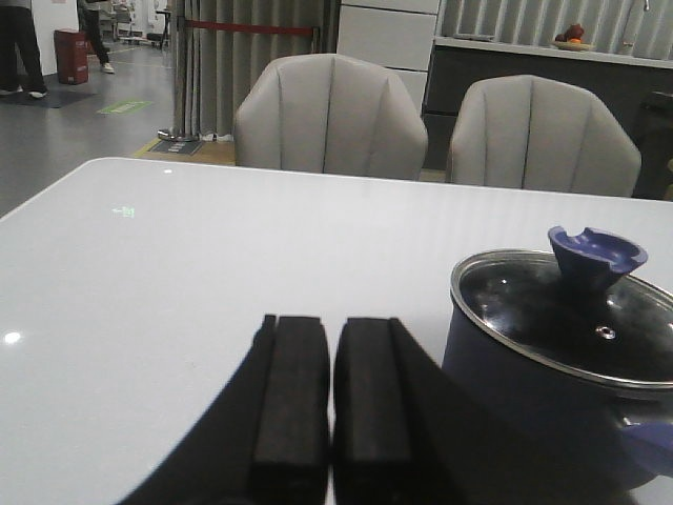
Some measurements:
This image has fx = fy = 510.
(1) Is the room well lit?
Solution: Yes, the room is bright enough to see the table and chairs clearly.
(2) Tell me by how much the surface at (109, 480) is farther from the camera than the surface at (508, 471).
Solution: 23.6 cm
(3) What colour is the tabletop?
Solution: White
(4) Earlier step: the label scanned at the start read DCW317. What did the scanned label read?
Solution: The scanned label read DCW317.
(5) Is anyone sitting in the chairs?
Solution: No, they're empty.
